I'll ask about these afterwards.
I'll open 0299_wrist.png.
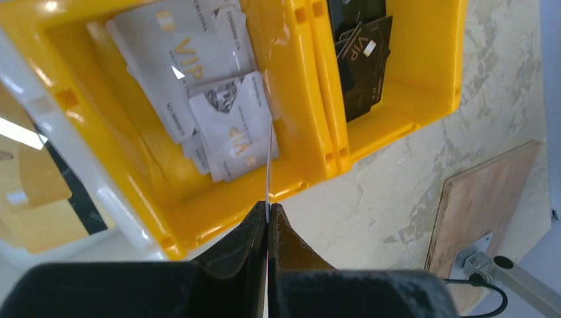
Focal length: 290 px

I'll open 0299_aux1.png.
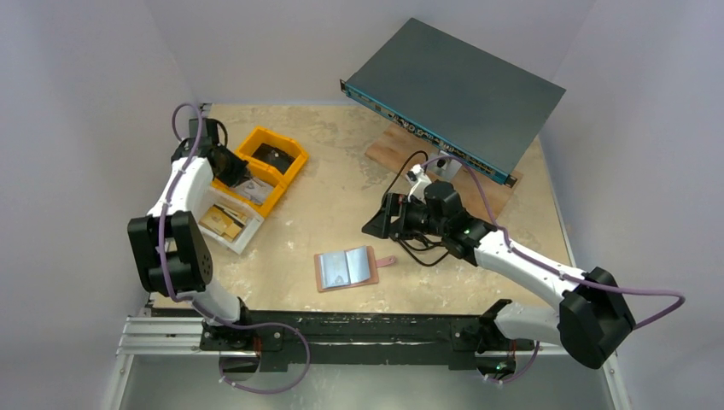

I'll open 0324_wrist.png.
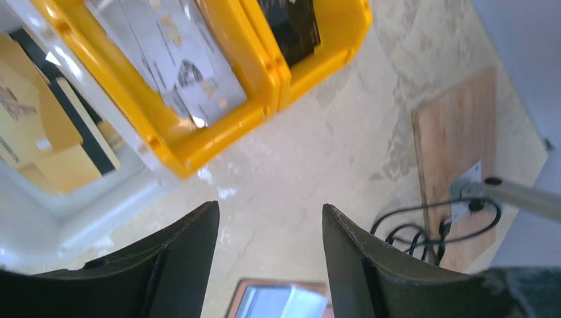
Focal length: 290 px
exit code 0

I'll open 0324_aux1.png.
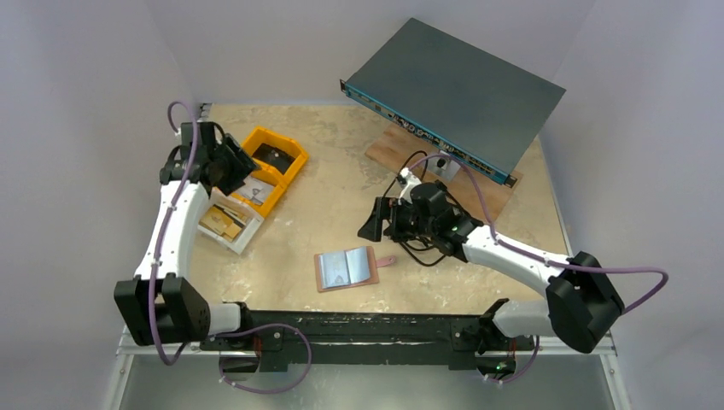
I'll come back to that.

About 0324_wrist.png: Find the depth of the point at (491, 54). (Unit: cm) 52.8 centimetres.
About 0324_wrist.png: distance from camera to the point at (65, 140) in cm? 23.8 centimetres.
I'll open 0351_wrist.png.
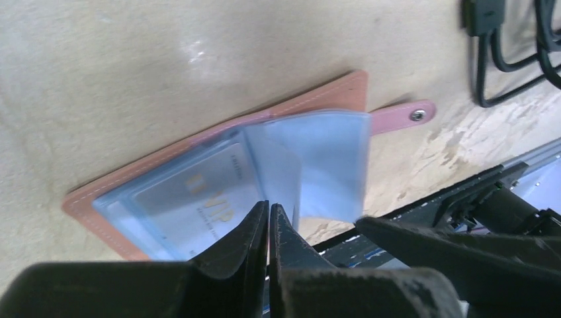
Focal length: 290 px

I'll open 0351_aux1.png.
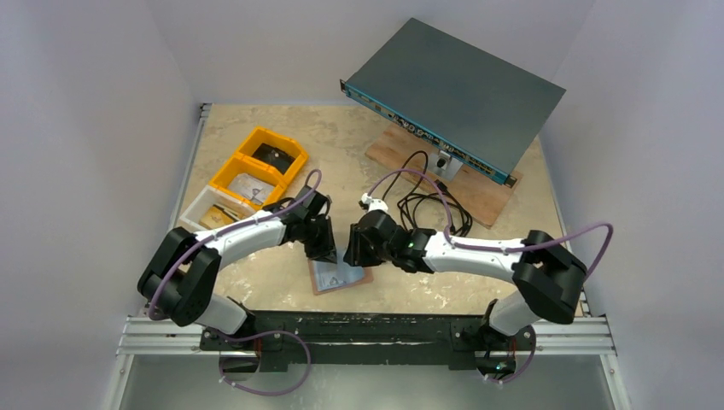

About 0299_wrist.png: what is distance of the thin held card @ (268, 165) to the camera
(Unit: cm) 24.5 centimetres.
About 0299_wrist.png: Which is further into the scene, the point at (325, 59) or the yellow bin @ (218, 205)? The yellow bin @ (218, 205).
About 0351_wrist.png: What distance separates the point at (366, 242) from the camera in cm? 33.2 centimetres.
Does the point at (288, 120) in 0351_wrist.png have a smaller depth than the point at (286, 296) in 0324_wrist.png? Yes.
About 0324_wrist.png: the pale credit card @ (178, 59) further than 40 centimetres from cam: No.
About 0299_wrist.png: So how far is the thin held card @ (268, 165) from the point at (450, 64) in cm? 16.1 centimetres.
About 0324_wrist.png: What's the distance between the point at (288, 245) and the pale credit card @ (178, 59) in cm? 27.7 centimetres.
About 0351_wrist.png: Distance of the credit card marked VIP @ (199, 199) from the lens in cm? 14.8 centimetres.
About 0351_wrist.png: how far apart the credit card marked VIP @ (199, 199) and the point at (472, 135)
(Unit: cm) 29.1 centimetres.
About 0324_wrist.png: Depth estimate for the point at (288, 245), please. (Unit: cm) 40.6 centimetres.
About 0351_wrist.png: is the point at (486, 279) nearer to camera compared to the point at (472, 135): Yes.
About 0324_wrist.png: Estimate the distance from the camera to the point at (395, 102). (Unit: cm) 44.0 centimetres.
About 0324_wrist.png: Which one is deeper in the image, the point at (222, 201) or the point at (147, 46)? The point at (222, 201).
